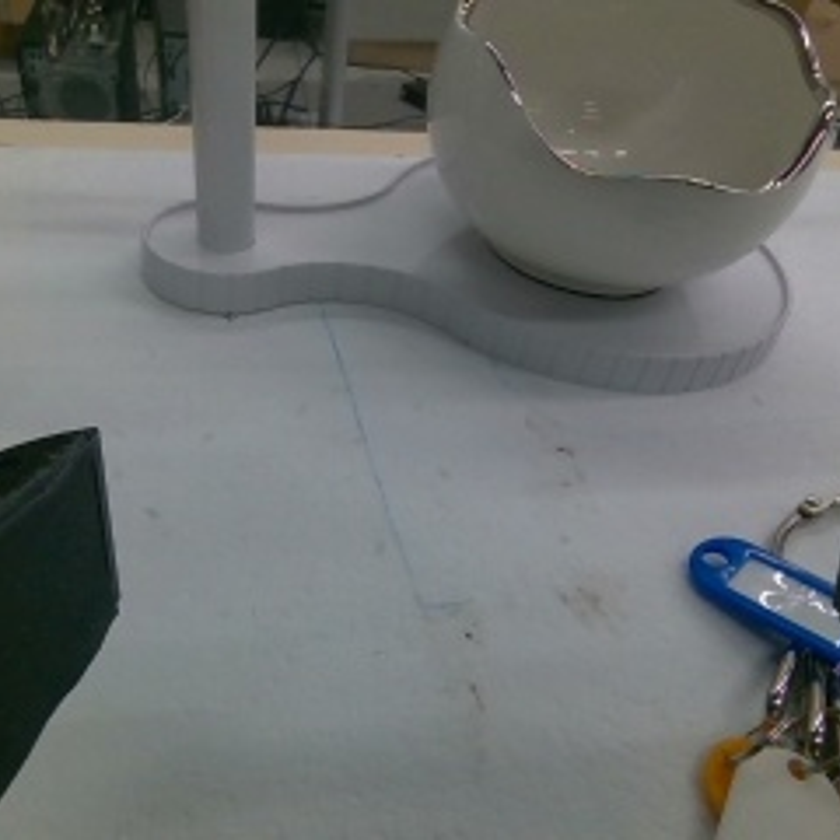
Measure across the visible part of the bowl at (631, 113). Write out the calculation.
Actual span ~ 12.0 cm
Opposite edges: (435, 148), (824, 148)
Span in pixels = 824 - 435 = 389 px
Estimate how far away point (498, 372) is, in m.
0.257
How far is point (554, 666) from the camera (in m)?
0.177
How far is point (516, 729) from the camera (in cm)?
16.4
